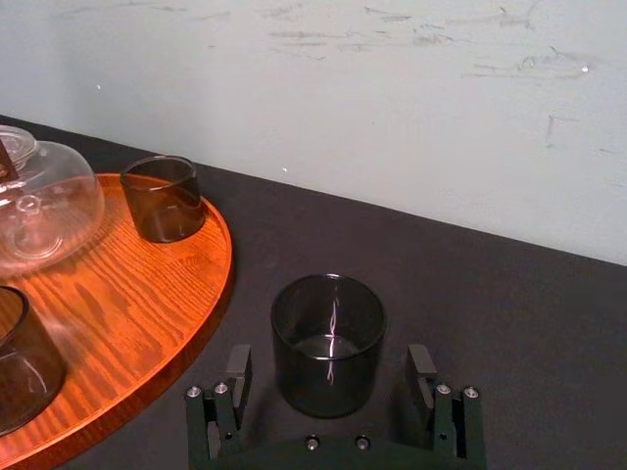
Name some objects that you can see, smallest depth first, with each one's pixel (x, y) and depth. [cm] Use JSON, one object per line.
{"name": "dark glass cup", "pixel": [32, 371], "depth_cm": 21.8}
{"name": "dark glass cup", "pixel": [329, 329], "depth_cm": 26.7}
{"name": "round wooden tray", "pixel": [126, 313], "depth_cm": 29.2}
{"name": "clear glass teapot", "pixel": [52, 200], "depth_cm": 31.1}
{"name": "dark glass cup", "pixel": [165, 203], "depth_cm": 34.1}

